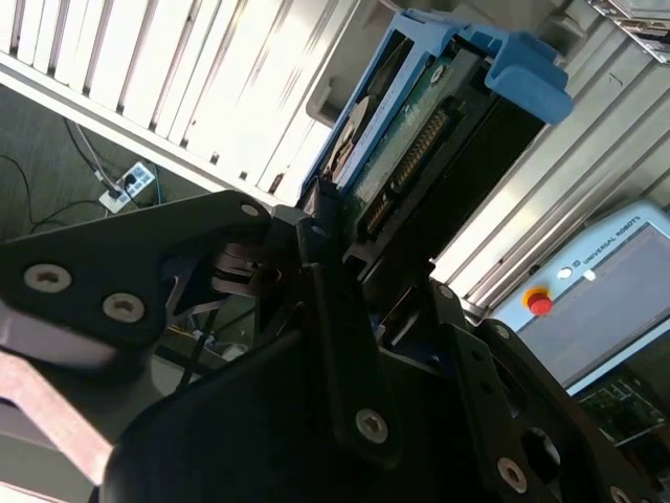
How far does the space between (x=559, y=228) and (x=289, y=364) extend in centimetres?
56.0

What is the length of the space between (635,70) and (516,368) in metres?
0.486

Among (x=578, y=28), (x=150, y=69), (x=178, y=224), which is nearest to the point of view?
(x=178, y=224)

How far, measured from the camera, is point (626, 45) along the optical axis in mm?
427

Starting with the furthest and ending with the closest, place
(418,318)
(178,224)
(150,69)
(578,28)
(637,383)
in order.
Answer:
(637,383) > (150,69) > (578,28) > (418,318) > (178,224)

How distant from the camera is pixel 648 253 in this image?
1.694 ft

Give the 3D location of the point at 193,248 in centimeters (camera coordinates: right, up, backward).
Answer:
(-3.1, 0.0, -9.2)

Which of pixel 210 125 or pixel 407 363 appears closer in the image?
pixel 407 363

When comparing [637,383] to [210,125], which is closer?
[210,125]

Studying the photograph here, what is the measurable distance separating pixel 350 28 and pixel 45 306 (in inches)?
17.40

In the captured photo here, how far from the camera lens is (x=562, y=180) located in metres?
0.510

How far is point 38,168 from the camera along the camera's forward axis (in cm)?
143.7

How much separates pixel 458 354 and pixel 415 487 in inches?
1.36

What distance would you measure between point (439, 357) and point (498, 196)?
1.542ft

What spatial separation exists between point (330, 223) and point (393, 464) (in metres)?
0.083

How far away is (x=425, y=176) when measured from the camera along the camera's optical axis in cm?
11.1

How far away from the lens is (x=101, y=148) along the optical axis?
1.388m

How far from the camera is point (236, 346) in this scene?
5.896 ft

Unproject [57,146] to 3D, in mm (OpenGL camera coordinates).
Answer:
(-935, 350, -1392)

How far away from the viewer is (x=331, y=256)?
0.356 ft

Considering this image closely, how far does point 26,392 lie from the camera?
6.4 centimetres

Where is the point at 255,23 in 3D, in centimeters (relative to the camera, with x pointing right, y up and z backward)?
(-8.1, 23.7, -43.2)

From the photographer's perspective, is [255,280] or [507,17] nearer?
[255,280]
